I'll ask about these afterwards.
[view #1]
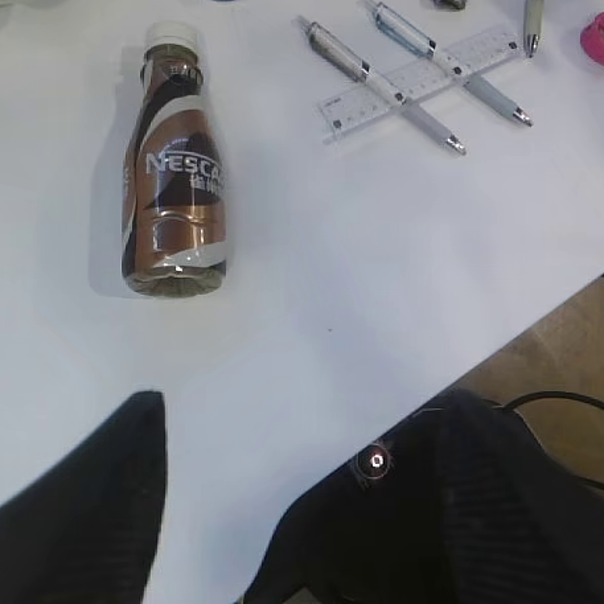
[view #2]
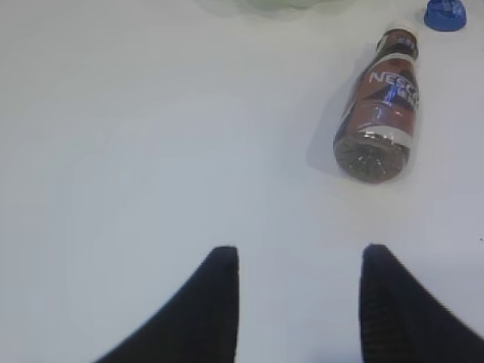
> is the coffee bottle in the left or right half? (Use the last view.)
Right.
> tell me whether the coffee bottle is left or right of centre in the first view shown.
Left.
